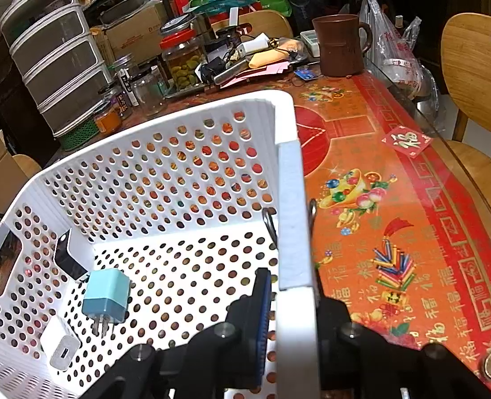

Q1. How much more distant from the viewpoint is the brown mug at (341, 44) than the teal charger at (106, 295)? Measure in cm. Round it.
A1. 21

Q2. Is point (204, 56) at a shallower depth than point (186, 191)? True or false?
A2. False

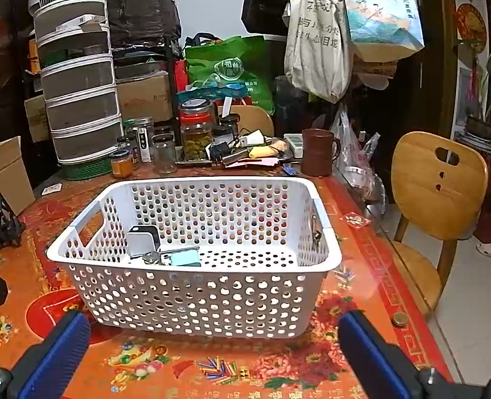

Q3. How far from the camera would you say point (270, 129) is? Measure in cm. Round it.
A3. 128

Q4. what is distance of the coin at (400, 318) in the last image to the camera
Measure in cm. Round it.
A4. 34

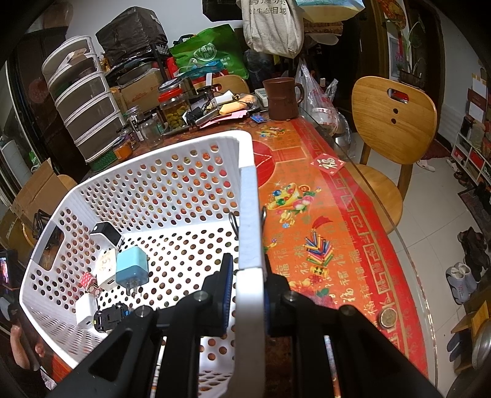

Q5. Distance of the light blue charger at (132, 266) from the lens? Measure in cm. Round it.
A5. 20

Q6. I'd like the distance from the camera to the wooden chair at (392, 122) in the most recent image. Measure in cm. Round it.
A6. 55

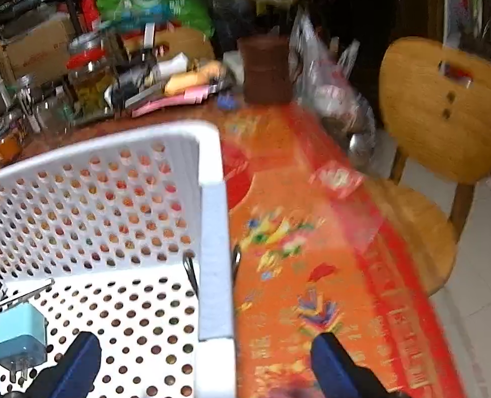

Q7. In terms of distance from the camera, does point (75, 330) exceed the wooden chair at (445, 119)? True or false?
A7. False

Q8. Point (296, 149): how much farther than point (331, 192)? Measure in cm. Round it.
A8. 8

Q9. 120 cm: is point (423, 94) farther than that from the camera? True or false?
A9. False

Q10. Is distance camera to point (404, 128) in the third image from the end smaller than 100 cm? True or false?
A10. False

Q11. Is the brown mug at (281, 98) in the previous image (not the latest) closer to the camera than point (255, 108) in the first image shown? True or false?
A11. False

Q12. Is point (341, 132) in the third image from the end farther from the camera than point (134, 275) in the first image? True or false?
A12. True

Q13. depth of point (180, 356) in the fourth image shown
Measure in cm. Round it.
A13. 19

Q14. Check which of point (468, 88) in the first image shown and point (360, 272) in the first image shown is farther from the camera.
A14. point (468, 88) in the first image shown

